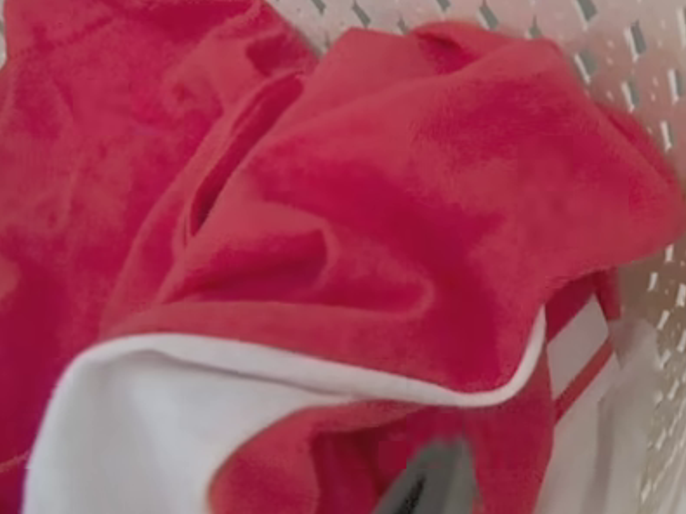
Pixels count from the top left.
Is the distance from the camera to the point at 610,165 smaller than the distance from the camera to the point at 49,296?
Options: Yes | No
Yes

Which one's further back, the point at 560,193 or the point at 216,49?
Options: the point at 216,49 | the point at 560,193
the point at 216,49

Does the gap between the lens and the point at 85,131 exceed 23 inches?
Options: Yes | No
No

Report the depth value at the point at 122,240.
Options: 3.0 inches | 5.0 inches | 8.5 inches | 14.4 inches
8.5 inches

